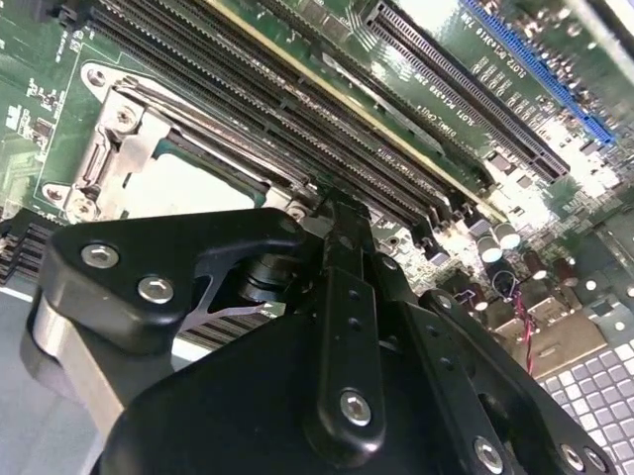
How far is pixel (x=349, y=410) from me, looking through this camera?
6.4 cm
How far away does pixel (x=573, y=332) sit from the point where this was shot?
17.2 cm
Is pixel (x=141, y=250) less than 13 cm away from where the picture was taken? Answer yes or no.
yes
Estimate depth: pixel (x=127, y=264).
7.4 cm
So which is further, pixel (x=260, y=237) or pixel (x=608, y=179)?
pixel (x=608, y=179)
